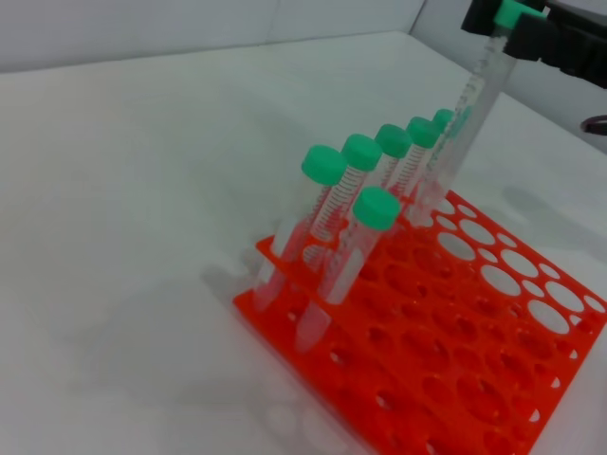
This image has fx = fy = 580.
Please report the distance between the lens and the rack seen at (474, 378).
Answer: about 30.8 centimeters
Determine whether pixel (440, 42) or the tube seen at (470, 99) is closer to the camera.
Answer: the tube seen at (470, 99)
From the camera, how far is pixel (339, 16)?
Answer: about 78.5 centimeters
